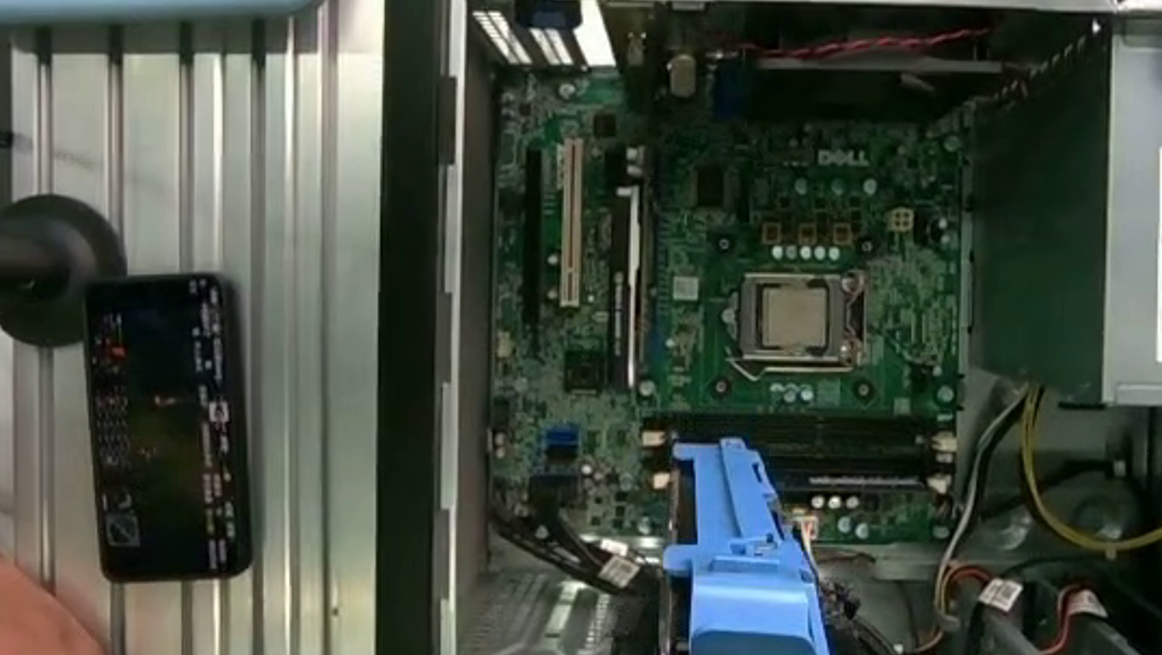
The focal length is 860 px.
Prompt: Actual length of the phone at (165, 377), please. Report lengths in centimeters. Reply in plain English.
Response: The overall length of the phone at (165, 377) works out to 16.3 centimeters.

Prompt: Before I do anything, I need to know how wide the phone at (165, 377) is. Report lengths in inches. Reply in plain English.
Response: In reality, the phone at (165, 377) is 3.3 inches wide.

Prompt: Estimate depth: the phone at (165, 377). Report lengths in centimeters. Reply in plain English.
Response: The z-distance from the camera to the phone at (165, 377) is 45.6 centimeters.

